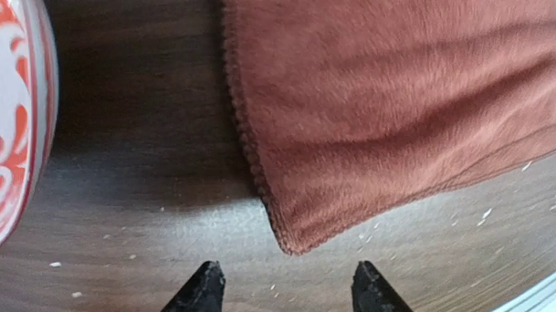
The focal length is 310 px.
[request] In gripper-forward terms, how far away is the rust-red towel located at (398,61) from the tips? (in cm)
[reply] 7.8 cm.
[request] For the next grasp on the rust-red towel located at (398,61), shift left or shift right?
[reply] Right.
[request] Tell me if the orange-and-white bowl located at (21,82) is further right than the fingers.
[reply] No.
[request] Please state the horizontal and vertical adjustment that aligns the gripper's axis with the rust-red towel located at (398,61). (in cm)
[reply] Right by 5.4 cm, then up by 5.4 cm.
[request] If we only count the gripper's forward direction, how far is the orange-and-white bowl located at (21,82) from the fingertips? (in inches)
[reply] 1.1 in.
